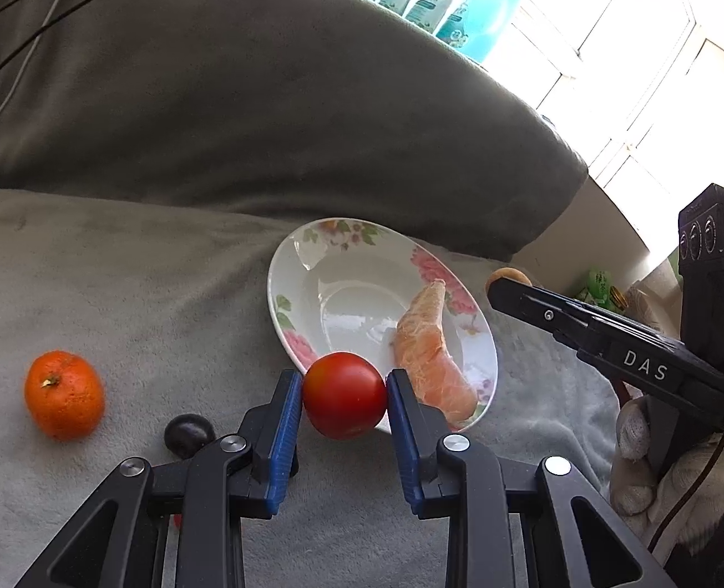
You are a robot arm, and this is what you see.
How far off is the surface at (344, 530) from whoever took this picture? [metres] Roughly 0.143 metres.
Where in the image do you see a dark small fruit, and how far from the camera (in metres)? (188, 434), 0.126 metres
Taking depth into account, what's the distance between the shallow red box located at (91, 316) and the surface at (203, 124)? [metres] No shallow red box in view, so I can't say.
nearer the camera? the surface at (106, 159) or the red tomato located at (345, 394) The red tomato located at (345, 394) is in front.
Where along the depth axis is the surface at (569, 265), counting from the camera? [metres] Close to 0.609 metres.
